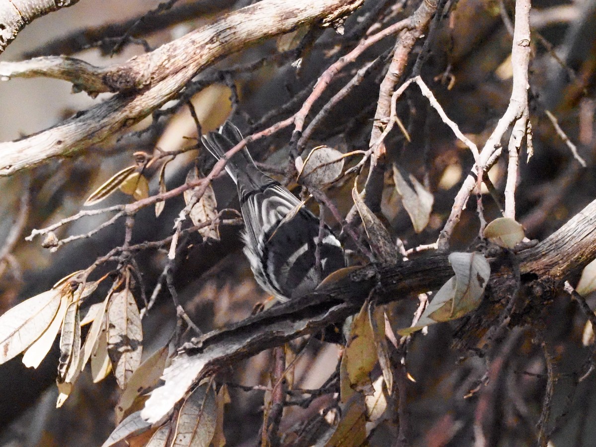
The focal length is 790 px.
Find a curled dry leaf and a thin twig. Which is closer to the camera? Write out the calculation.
Curled dry leaf: at (124, 335), depth ≈ 39.8 cm
Thin twig: at (565, 137), depth ≈ 46.7 cm
Depths: 39.8 < 46.7
Closer to the camera: curled dry leaf
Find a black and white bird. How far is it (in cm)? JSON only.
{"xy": [271, 226], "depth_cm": 49.0}
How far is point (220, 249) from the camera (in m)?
0.518
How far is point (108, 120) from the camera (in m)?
0.364
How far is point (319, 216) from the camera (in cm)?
49.9
